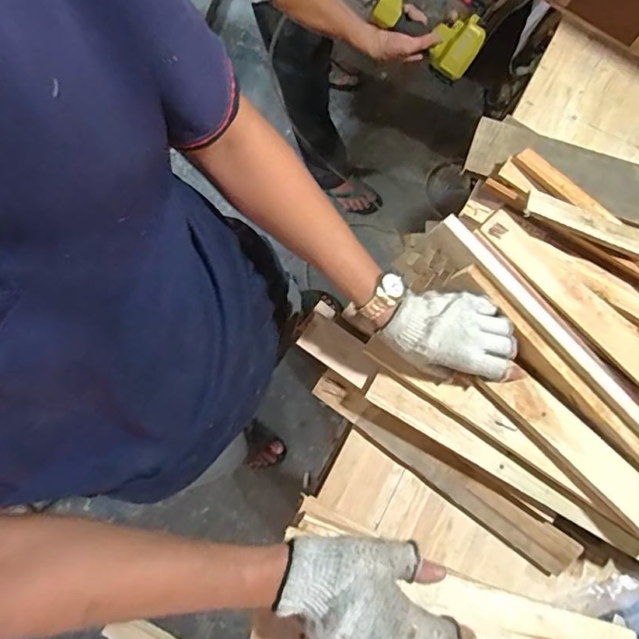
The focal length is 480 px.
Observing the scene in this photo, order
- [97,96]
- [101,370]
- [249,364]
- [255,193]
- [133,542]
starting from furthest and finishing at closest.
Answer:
[249,364]
[255,193]
[133,542]
[101,370]
[97,96]

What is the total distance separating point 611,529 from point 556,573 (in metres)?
0.086

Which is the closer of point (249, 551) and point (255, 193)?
point (249, 551)

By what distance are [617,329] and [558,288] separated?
0.257ft

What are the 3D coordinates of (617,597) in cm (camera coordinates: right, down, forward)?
(35.6, 32.9, 58.6)

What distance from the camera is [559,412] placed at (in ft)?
1.786

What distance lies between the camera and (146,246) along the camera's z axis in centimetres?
34.7

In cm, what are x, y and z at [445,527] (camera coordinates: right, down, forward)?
(15.8, 25.7, 61.1)

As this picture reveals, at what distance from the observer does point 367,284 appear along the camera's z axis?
19.59 inches

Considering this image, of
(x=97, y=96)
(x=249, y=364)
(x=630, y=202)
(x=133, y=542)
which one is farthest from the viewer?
(x=630, y=202)

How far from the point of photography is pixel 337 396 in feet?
2.046

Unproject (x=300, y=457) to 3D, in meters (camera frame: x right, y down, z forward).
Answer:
(-0.050, 0.369, 1.320)

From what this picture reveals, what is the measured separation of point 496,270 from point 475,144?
23.1 centimetres

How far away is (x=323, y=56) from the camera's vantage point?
1.149 metres

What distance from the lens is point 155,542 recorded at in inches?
15.82

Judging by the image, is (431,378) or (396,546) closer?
(396,546)

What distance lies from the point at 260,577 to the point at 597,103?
77.0 cm

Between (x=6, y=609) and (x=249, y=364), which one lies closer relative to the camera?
(x=6, y=609)

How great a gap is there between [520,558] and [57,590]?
50.2 cm

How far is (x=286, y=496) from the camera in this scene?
4.170ft

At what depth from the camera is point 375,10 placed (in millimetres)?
813

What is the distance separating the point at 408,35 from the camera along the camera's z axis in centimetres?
80.6

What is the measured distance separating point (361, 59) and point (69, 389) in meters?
1.490
